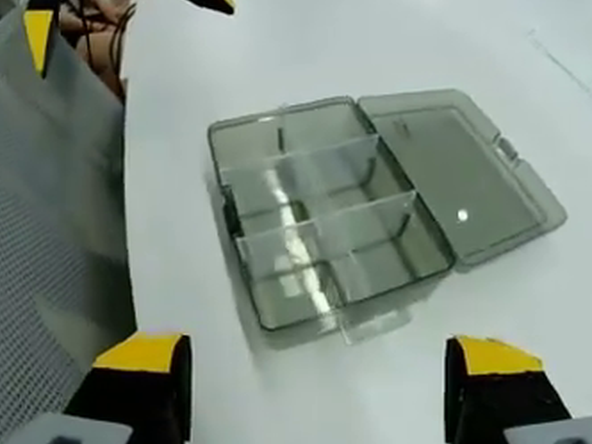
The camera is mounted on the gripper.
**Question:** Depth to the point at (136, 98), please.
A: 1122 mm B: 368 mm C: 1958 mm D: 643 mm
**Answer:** B: 368 mm

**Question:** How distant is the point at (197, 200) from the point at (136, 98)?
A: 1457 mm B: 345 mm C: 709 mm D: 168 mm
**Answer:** D: 168 mm

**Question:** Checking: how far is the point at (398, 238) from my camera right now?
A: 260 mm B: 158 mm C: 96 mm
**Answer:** A: 260 mm

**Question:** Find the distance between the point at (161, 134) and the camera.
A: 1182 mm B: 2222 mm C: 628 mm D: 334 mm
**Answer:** D: 334 mm

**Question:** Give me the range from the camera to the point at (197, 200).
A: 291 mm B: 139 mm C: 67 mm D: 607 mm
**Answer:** A: 291 mm

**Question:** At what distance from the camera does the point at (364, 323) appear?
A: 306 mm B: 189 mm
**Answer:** B: 189 mm

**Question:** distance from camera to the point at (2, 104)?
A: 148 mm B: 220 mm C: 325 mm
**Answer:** B: 220 mm

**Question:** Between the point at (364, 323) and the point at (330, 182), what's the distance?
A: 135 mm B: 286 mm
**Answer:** A: 135 mm

